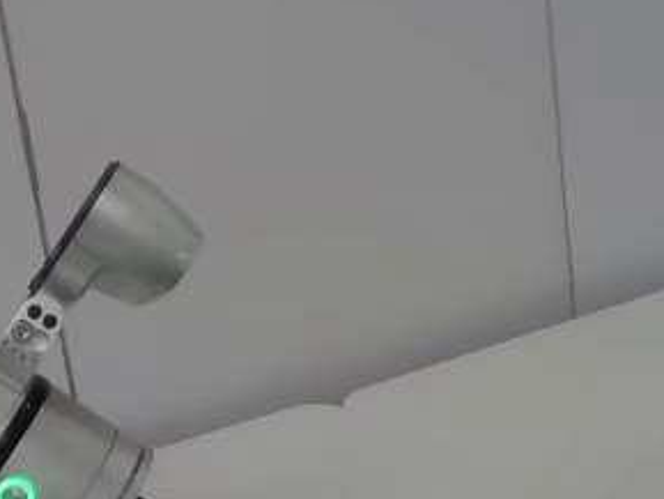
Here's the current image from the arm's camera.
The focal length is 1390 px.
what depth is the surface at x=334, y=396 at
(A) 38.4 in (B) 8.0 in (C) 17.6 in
(A) 38.4 in
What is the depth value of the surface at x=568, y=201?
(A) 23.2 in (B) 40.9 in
(B) 40.9 in
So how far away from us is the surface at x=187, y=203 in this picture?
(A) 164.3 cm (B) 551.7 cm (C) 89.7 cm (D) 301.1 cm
(C) 89.7 cm
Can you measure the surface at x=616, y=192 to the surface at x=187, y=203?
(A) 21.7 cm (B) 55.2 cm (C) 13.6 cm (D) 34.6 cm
(D) 34.6 cm
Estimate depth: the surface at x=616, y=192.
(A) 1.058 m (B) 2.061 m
(A) 1.058 m
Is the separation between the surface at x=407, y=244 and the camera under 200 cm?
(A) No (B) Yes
(B) Yes
